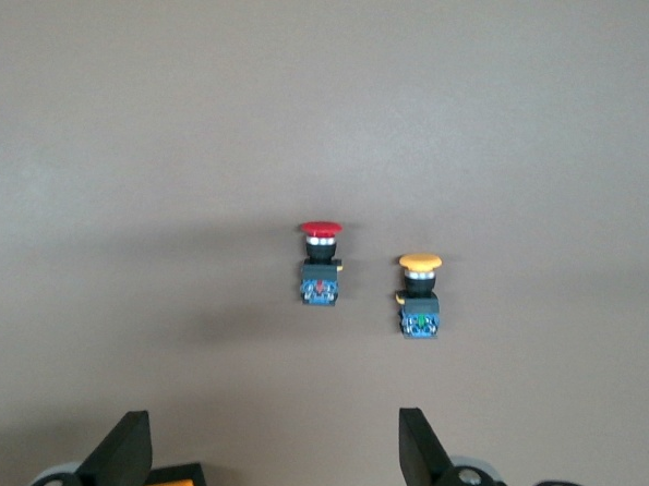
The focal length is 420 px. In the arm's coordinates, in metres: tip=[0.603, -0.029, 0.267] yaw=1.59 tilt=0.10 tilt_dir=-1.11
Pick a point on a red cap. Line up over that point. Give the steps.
Red cap: at (320, 230)
Where the gripper would land: (311, 285)
Gap right in the picture ≈ 0.009 m
Gap up in the picture ≈ 0.054 m
Picture right, in the arm's axes = (cos(yaw), sin(yaw)) = (cos(1.59), sin(1.59)) = (-0.019, 1.000)
Picture up, in the arm's axes = (-sin(yaw), cos(yaw)) = (-1.000, -0.019)
Move = gap right × picture right + gap up × picture up = 0.009 × (-0.019, 1.000) + 0.054 × (-1.000, -0.019) = (-0.054, 0.008) m
Target = tip + move = (0.603, -0.029) + (-0.054, 0.008) = (0.549, -0.021) m
Distance to move = √((-0.054)² + 0.008²) = 0.055 m
Lined up before moving (within 0.02 m)? 0.055 ≥ 0.02, so no
